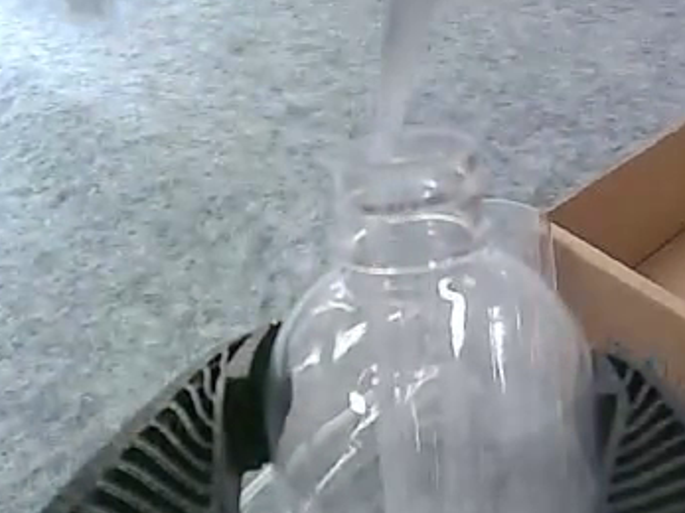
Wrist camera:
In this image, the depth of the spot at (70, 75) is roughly 537 mm.
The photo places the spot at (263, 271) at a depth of 379 mm.
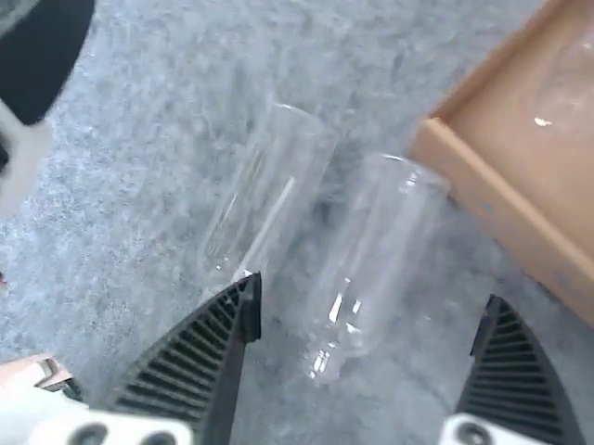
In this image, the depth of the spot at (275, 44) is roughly 266 mm.
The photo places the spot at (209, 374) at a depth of 93 mm.
